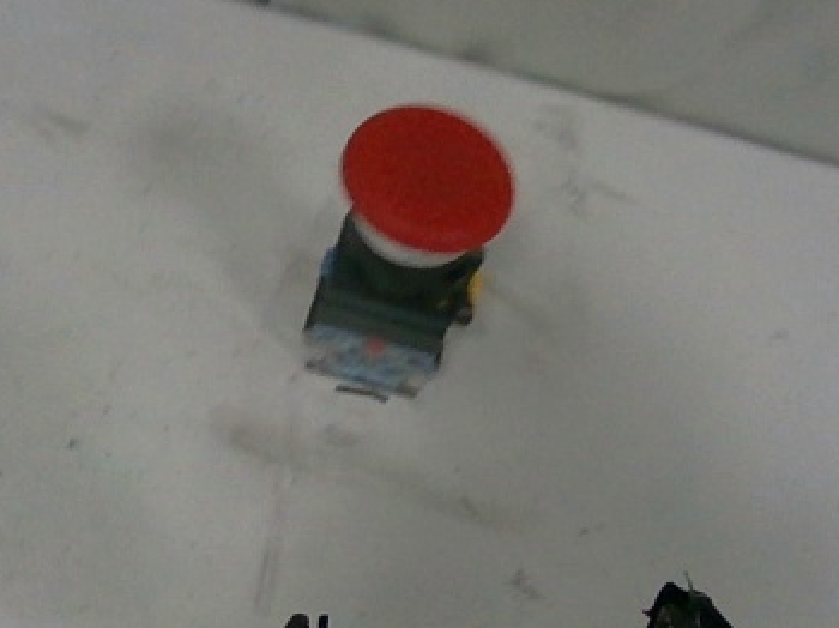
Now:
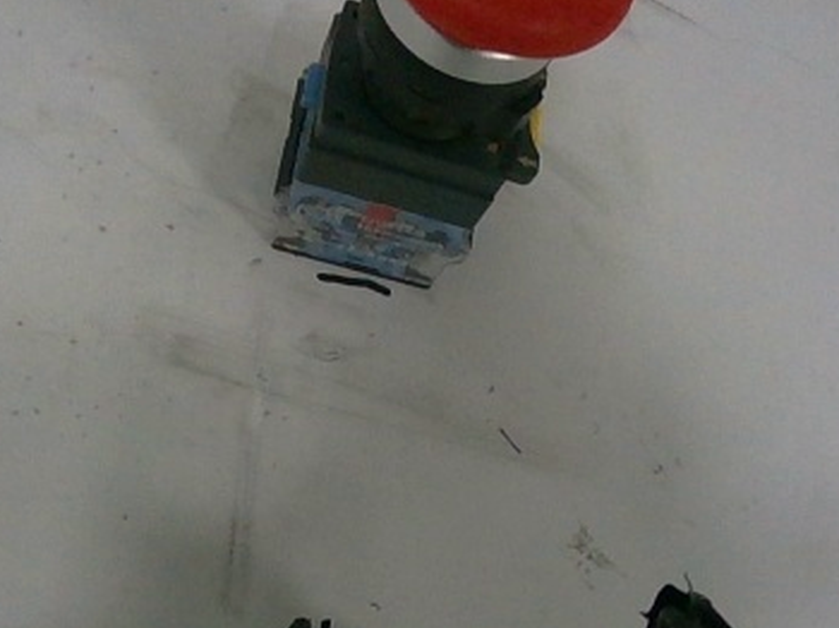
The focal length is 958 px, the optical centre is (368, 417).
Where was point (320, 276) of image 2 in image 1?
[337, 387]
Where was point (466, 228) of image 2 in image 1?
[434, 356]
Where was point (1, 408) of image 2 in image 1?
[117, 470]
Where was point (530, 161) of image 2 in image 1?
[467, 311]
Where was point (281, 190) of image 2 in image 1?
[307, 330]
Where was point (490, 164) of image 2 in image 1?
[440, 314]
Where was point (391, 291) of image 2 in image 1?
[387, 398]
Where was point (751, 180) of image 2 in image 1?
[676, 319]
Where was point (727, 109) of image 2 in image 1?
[660, 266]
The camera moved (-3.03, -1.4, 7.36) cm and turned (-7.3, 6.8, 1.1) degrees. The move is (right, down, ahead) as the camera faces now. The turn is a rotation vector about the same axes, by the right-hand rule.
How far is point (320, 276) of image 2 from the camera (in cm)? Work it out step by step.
Same point in image 1: (337, 387)
Lens distortion: small
Corrected for the turn = (337, 387) rotated by (7.3, -6.8, -1.1) degrees = (219, 264)
Parallax in x = 219 - 320 = -101 px
Pixels from centre = 219 - 368 = -149 px
Depth = (focal length * move right - pixels from centre * move ahead) / parallax = (958 * (-3.03) - (-149) * 7.36) / (-101) = (-2902.74 - (-1096.64)) / (-101) = -1806.1 / (-101) = 17.9 cm
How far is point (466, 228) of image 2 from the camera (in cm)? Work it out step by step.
Same point in image 1: (434, 356)
Lens distortion: small
Corrected for the turn = (434, 356) rotated by (7.3, -6.8, -1.1) degrees = (318, 232)
Parallax in x = 318 - 466 = -148 px
Pixels from centre = 318 - 368 = -50 px
Depth = (focal length * move right - pixels from centre * move ahead) / parallax = (958 * (-3.03) - (-50) * 7.36) / (-148) = (-2902.74 - (-368)) / (-148) = -2534.74 / (-148) = 17.1 cm
